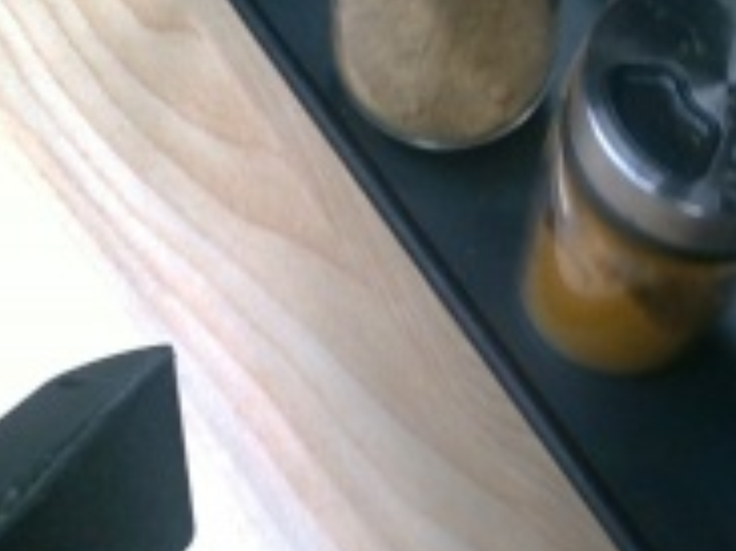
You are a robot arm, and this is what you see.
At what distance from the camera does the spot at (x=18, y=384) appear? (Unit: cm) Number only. 29.0
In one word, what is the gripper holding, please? Nothing
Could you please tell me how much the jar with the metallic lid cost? Sorry, I can't tell its price.
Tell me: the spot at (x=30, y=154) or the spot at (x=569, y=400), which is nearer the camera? spot at (x=569, y=400)
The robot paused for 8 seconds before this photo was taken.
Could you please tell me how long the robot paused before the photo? The robot paused for 8 seconds.
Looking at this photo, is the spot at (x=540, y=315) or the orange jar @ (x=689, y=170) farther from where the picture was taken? spot at (x=540, y=315)
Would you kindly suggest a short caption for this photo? Spice jars on a dark surface
